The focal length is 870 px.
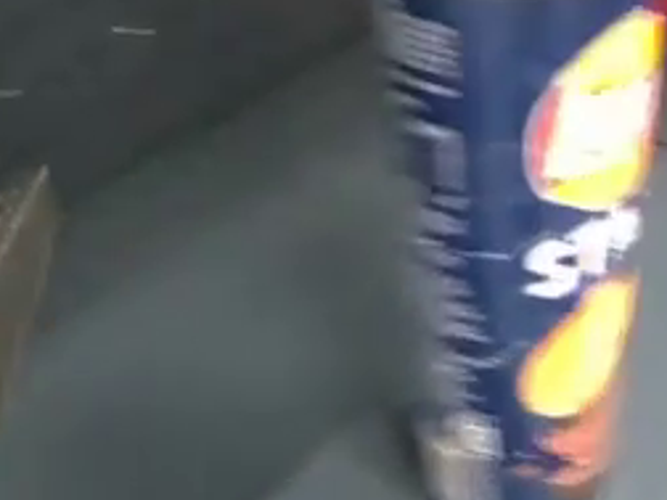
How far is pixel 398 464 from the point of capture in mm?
330

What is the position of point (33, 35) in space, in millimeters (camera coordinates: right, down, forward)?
(-126, -89, 365)

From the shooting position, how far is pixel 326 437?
343mm

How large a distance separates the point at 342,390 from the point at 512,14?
20.9cm

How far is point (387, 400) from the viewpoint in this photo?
35.5 cm

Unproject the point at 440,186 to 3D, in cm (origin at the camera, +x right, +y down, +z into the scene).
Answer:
(2.7, -1.6, 22.3)

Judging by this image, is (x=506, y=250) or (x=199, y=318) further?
(x=199, y=318)

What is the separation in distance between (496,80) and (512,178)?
0.087 feet

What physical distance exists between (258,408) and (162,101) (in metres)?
0.160

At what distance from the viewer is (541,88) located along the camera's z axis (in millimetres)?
198

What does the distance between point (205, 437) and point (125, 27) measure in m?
0.186

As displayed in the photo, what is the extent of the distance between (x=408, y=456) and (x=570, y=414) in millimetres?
83

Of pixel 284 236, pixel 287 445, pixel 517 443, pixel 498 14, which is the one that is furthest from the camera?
pixel 284 236

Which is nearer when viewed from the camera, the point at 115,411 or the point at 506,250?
the point at 506,250

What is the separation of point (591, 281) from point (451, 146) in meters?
0.058

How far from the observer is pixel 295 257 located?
0.432 meters

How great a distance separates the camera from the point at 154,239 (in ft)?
1.492

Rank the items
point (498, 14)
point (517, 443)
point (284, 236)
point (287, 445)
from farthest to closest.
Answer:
1. point (284, 236)
2. point (287, 445)
3. point (517, 443)
4. point (498, 14)

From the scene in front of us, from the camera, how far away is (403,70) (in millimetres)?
208

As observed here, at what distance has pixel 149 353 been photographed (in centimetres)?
39.5

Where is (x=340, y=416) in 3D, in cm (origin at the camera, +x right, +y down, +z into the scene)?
(0.2, 6.7, 35.1)

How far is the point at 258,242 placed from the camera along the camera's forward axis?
0.447 m

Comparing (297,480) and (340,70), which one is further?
(340,70)
